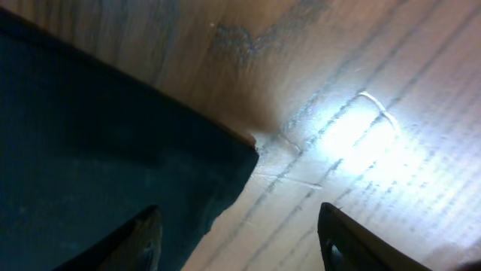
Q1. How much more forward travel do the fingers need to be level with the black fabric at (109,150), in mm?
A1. 23 mm

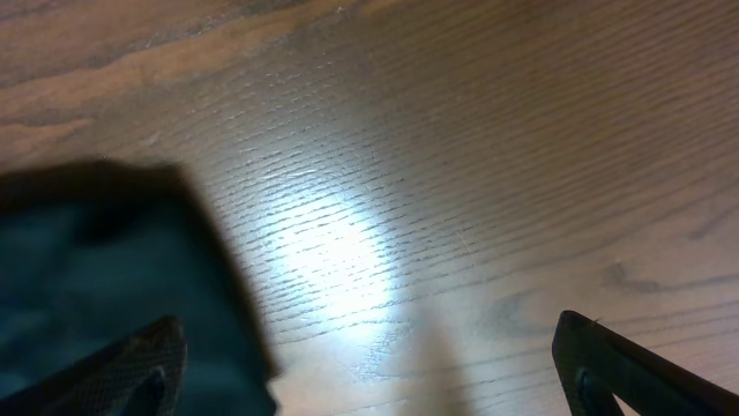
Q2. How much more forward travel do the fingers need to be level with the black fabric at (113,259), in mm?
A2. 101 mm

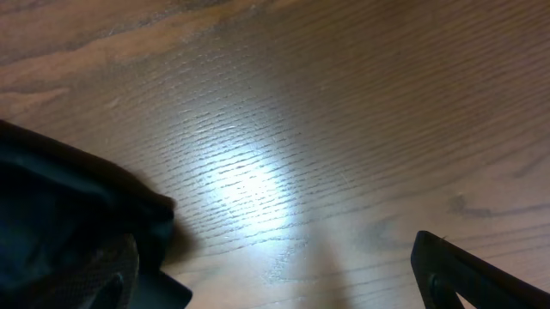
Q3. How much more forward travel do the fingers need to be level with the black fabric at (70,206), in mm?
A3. 97 mm

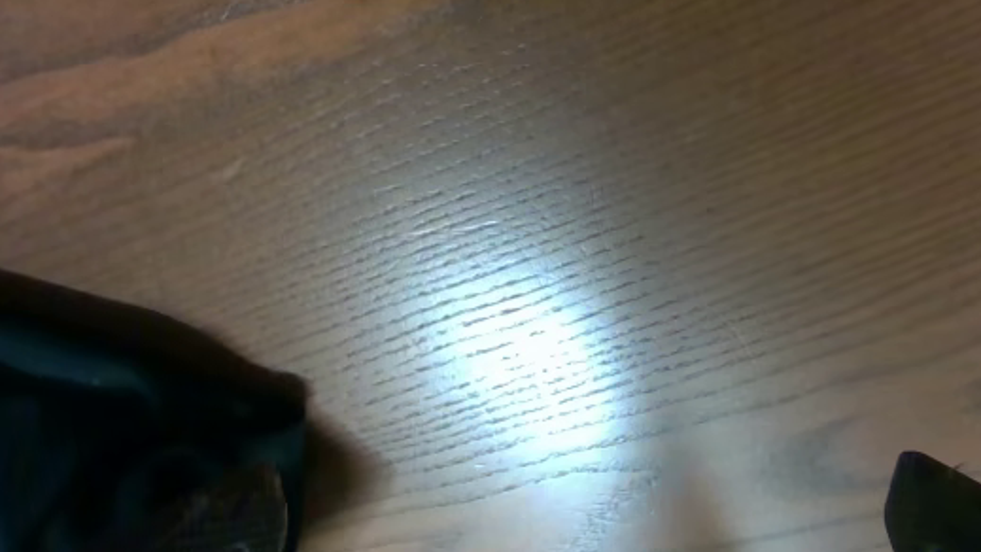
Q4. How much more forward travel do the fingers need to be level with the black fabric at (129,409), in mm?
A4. 97 mm

